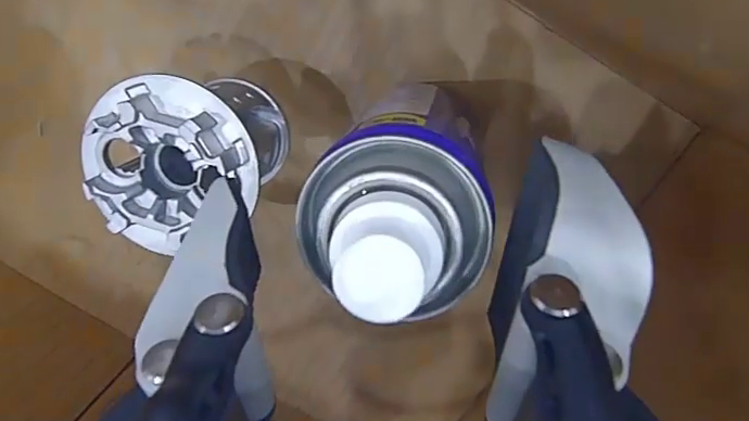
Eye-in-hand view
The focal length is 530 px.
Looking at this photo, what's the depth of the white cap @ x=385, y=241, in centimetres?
8.9 cm

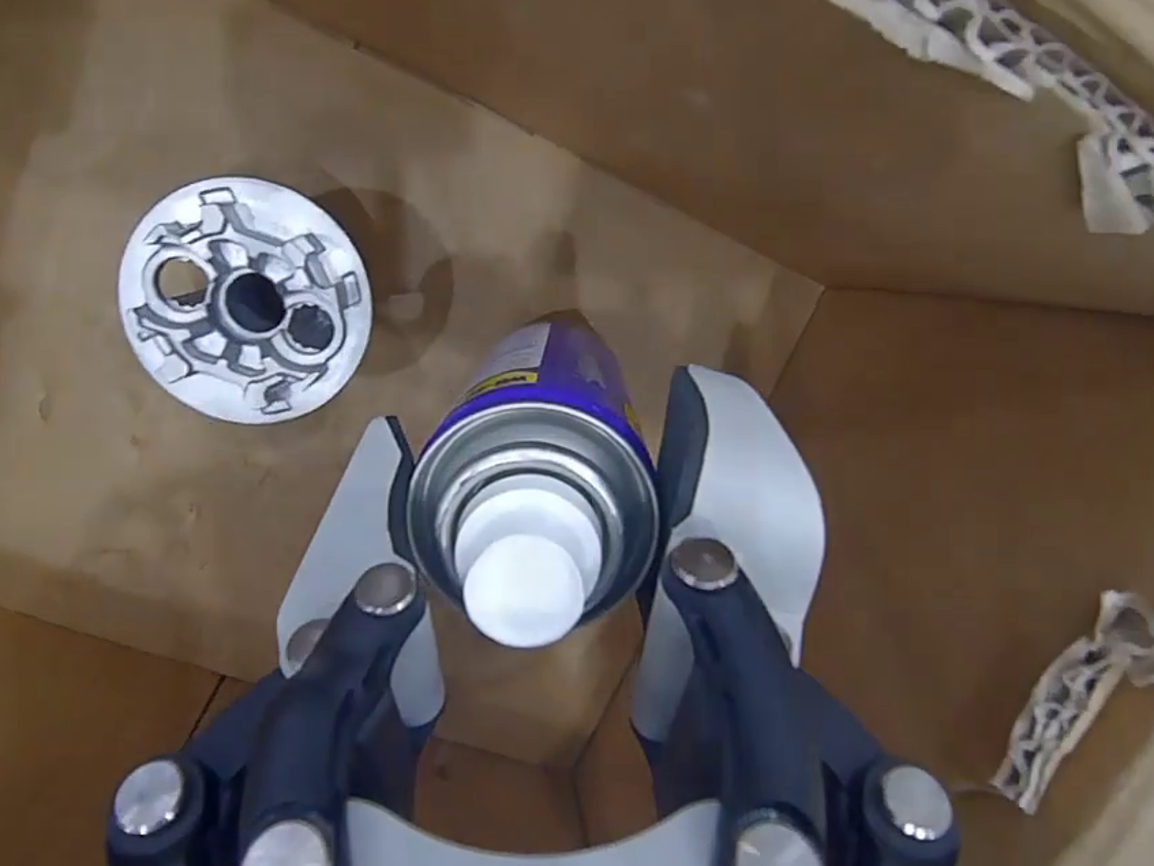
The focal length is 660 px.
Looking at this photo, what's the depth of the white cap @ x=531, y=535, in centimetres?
8.9 cm

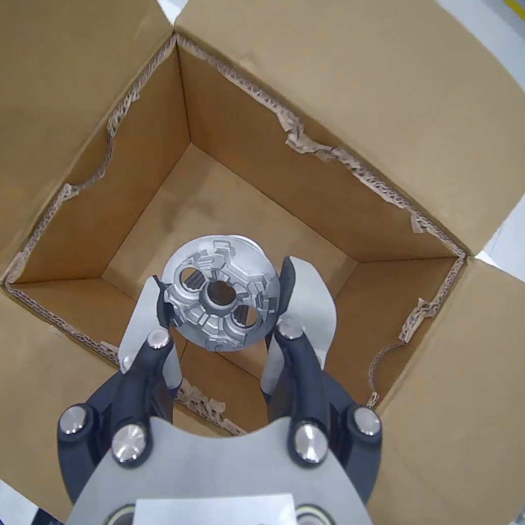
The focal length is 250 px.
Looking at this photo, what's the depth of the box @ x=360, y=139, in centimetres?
17.8 cm

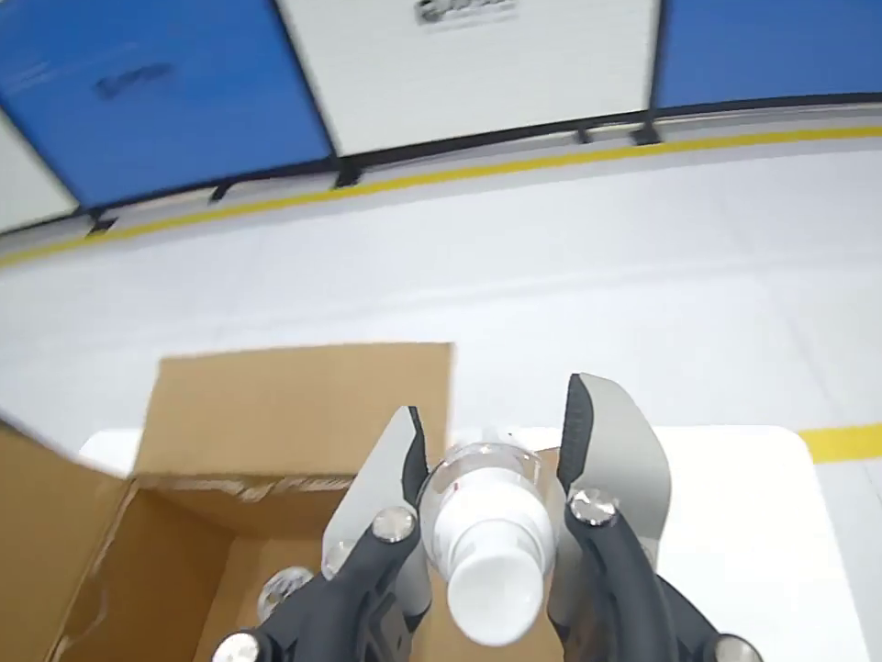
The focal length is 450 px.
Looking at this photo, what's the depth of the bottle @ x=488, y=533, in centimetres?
8.4 cm

